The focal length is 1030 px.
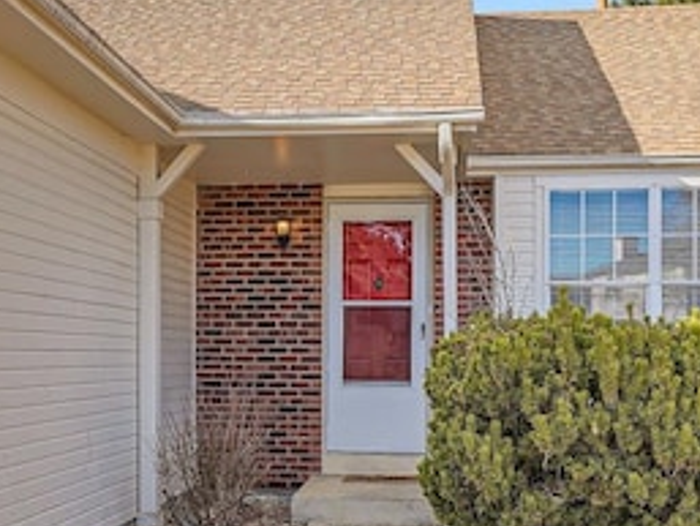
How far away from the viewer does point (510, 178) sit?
342 inches

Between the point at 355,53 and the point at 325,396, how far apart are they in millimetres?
2986

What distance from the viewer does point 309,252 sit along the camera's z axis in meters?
9.30

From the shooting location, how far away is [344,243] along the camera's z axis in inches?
370

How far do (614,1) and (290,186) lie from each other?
13635mm

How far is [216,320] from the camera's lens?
30.7 feet

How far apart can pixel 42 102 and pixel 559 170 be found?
4.41 m

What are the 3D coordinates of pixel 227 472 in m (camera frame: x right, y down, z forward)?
(-0.87, 1.48, 7.16)

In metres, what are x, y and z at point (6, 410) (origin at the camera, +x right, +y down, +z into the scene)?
(-1.79, 0.77, 5.29)

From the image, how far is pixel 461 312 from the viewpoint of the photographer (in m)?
8.92

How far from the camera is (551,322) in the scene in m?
5.92

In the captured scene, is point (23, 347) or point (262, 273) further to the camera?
point (262, 273)

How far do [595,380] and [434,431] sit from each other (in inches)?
37.7

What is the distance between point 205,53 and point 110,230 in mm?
2535

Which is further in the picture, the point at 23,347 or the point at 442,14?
the point at 442,14

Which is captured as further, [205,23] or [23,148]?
[205,23]

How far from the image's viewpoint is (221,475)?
282 inches

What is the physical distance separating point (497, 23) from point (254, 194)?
12.9 feet

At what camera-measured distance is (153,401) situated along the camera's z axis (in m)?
7.59

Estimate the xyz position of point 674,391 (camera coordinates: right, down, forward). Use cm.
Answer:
(173, 69, 550)

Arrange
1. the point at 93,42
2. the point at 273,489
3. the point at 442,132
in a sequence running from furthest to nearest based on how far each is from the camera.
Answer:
1. the point at 273,489
2. the point at 442,132
3. the point at 93,42

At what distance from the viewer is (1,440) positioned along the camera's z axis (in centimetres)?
519

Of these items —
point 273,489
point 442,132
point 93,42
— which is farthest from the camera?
point 273,489
